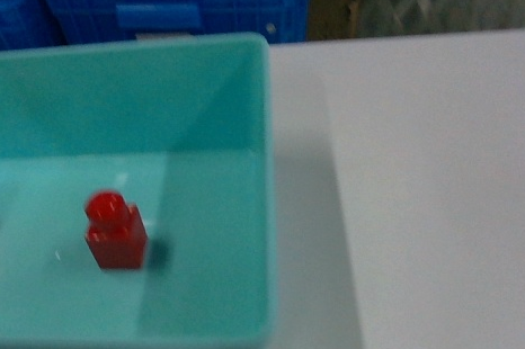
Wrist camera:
Relative to the hand, does the small glossy red plastic block at <115, 236> fall on the left or right?
left

Would the small glossy red plastic block at <115, 236> remain out ahead of the end effector after it moves 28 centimetres forward?
no

